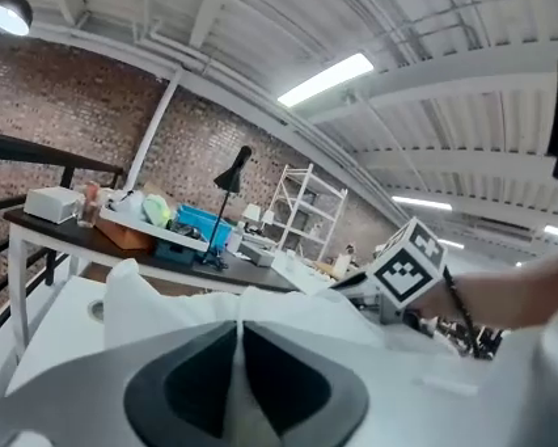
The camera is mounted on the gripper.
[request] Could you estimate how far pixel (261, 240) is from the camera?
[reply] approx. 254 centimetres
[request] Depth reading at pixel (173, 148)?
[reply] approx. 238 centimetres
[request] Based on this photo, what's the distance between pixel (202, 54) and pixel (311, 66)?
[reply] approx. 132 centimetres
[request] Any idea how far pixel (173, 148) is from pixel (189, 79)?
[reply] approx. 106 centimetres
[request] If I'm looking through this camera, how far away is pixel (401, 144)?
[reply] approx. 313 centimetres
